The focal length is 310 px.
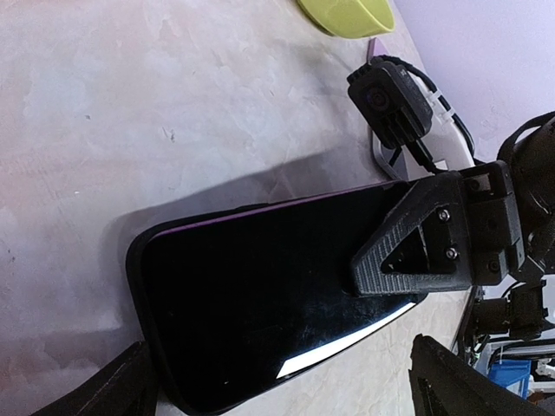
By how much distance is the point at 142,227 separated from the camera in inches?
4.18

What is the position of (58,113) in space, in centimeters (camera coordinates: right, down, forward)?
(-8.0, -3.4, 8.7)

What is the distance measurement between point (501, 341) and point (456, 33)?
23.55 inches

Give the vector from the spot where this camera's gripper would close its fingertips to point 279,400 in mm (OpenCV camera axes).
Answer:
(-1, 46, 39)

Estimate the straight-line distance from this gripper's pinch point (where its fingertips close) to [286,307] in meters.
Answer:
0.022

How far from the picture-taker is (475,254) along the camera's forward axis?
0.144 metres

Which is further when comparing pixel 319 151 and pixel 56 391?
pixel 319 151

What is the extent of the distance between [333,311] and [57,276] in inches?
4.15

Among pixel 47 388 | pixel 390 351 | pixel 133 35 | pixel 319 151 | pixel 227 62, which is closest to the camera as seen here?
pixel 47 388

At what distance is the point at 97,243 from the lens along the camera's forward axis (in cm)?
9.3

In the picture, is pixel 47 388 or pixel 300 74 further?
pixel 300 74

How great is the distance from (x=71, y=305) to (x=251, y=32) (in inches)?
6.83

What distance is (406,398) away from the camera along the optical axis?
0.231 meters

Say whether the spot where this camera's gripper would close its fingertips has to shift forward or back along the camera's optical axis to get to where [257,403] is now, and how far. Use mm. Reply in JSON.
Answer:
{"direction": "forward", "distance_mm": 30}

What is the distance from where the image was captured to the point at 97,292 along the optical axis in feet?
0.293

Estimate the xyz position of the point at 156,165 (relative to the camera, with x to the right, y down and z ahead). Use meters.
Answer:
(-0.048, -0.017, 0.114)

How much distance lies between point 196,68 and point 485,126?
614mm

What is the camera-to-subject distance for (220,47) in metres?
0.149

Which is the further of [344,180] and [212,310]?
[344,180]

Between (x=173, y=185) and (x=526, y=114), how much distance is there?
65.7cm

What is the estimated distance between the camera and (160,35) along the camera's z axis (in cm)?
12.3

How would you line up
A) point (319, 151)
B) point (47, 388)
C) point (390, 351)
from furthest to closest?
point (390, 351) > point (319, 151) > point (47, 388)

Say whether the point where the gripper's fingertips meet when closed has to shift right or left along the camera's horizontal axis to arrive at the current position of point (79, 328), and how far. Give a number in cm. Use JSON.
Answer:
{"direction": "left", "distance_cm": 6.8}

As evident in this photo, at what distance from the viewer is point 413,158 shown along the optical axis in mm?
187

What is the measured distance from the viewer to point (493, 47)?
0.452 m

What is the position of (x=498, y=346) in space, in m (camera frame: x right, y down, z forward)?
(0.554, 0.348, 0.579)

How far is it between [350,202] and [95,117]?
0.373ft
